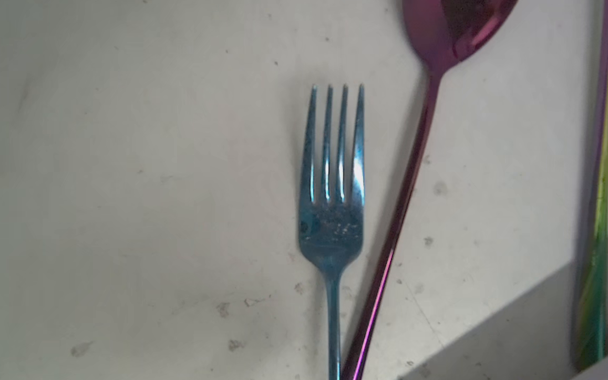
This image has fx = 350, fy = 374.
Q1. Does the spot at (57,221) lie beyond 76 mm of the camera?
A1. yes

Q2. Locate the blue fork and estimate the distance from the camera (mm).
A2. (331,213), 129 mm

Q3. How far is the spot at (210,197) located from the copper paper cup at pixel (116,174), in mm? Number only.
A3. no copper paper cup visible

